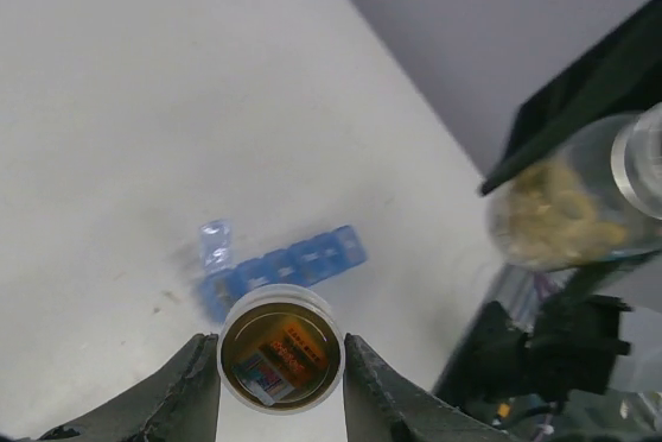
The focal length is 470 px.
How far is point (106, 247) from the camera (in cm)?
34.2
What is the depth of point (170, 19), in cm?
44.8
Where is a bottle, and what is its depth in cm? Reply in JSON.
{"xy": [584, 206], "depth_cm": 15.6}
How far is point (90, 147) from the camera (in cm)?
36.2
